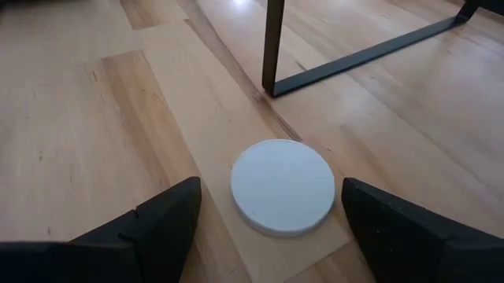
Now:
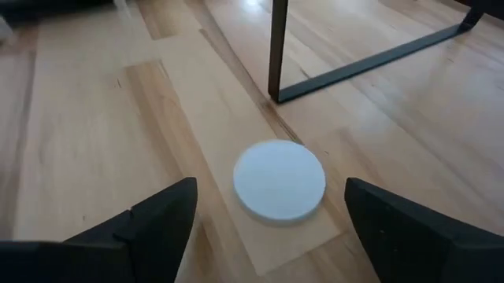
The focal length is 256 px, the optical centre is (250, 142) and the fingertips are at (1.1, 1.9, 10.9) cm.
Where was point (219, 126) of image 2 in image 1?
[209, 123]
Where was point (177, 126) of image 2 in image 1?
[162, 123]
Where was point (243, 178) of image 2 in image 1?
[241, 184]
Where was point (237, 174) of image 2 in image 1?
[234, 179]
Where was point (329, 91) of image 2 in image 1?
[326, 84]
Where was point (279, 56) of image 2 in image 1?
[275, 47]
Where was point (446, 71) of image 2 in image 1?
[444, 63]
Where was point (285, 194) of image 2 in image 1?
[288, 200]
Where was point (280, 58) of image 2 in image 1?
[277, 48]
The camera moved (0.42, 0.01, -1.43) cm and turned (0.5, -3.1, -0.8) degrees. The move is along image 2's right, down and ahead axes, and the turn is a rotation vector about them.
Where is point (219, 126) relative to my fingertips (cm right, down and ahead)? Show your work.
In image 1: (209, 123)
Lens distortion: small
Without the rotation = (209, 123) rotated by (-0.5, 3.1, 0.8) degrees = (223, 125)
Parallax in x = 223 - 219 = 4 px, too small to triangulate
Estimated depth: about 15.6 cm
Right of the camera = (x - centre x) * depth / focal length = (219 - 250) * 15.6 / 256 = -1.9 cm
Down from the camera = (y - centre y) * depth / focal length = (126 - 142) * 15.6 / 256 = -1.0 cm
Offset = (right, down, depth) - fingertips = (-1.9, -1.0, 15.6) - (1.1, 1.9, 10.9) = (-3.0, -2.9, 4.7) cm
Is that point where the fingertips would close? no
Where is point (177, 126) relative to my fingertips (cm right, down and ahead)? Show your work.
In image 1: (162, 123)
Lens distortion: small
Without the rotation = (162, 123) rotated by (-0.5, 3.1, 0.8) degrees = (178, 124)
Parallax in y = 124 - 126 = -2 px, too small to triangulate
Estimated depth: about 15.7 cm
Right of the camera = (x - centre x) * depth / focal length = (177 - 250) * 15.7 / 256 = -4.5 cm
Down from the camera = (y - centre y) * depth / focal length = (126 - 142) * 15.7 / 256 = -1.0 cm
Offset = (right, down, depth) - fingertips = (-4.5, -1.0, 15.7) - (1.1, 1.9, 10.9) = (-5.6, -2.9, 4.8) cm
Is that point where the fingertips would close? no
